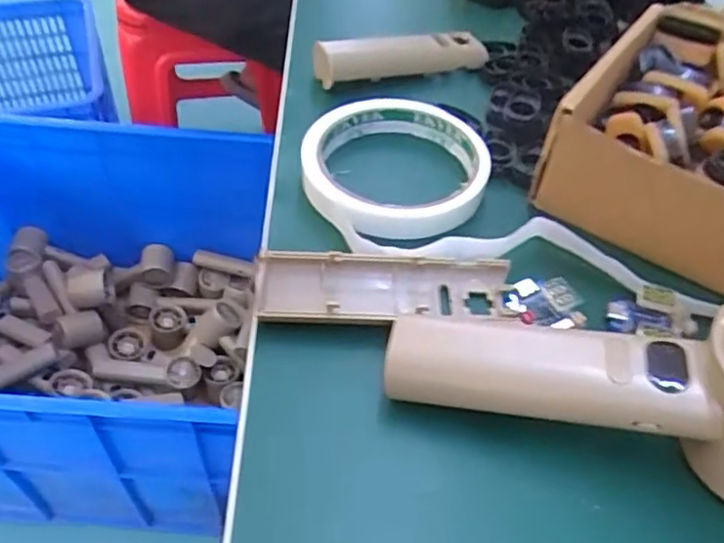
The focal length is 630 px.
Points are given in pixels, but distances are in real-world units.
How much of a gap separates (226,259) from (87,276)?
21.4 cm

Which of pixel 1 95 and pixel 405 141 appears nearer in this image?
pixel 405 141

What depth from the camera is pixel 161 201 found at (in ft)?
3.23

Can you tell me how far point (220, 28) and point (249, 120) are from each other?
37.6cm

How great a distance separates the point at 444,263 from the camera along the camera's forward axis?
27.1cm

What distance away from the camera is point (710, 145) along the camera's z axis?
308mm

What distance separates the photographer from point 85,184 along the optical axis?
949mm

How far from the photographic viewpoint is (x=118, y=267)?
1.07 metres

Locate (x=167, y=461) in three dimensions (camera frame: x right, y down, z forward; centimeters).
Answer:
(-22.0, 21.5, 71.4)

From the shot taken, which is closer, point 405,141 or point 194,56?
point 405,141

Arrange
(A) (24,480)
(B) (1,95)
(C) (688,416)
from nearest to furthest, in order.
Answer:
(C) (688,416)
(A) (24,480)
(B) (1,95)

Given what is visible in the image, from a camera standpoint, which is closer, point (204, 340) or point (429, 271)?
point (429, 271)

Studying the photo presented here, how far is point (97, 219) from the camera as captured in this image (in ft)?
3.30

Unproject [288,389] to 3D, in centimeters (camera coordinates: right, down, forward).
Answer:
(-3.0, 4.9, 26.1)

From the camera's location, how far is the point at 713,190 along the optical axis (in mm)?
249

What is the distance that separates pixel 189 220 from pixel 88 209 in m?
0.15

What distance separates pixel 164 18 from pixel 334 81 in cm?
59.9

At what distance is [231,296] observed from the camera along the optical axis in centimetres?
103.8

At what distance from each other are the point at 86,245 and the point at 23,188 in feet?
0.48

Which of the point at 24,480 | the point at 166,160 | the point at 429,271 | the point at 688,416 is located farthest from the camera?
the point at 166,160

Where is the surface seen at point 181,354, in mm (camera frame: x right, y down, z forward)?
(-276, 126, 963)

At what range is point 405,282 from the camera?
0.27 metres

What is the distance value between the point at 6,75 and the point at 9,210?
1.359 feet
